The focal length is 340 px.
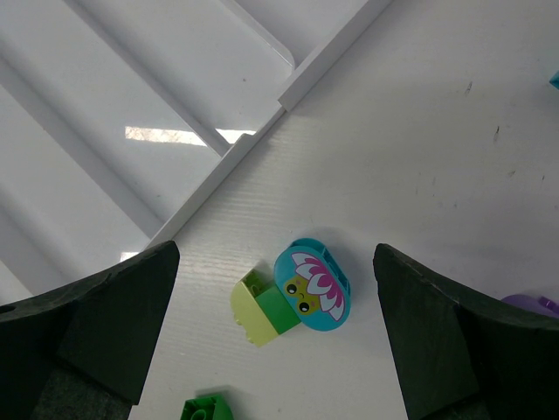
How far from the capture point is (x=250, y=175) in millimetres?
265

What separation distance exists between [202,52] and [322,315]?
8.33 inches

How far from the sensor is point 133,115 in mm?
273

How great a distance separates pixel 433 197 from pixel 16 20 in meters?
0.36

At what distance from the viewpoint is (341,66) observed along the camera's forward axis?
24.7cm

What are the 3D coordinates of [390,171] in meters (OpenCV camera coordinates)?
(0.075, -0.026, 0.247)

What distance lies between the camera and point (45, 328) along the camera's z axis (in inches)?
2.77

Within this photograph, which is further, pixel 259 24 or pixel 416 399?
pixel 259 24

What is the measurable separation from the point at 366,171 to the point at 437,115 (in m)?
0.06

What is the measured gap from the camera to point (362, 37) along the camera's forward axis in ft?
0.80

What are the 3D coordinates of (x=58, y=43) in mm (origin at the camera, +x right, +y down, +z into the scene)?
(-188, -135, 278)

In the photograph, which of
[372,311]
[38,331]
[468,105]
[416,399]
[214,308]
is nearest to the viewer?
[38,331]

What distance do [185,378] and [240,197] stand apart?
0.16 metres

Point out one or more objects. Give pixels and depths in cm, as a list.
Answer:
- yellow-green brick (254, 306): 24.2 cm

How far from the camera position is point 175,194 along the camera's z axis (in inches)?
10.76

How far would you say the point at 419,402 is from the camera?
0.322ft

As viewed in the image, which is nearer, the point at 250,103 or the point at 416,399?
the point at 416,399

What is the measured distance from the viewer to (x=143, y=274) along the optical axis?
0.385 ft
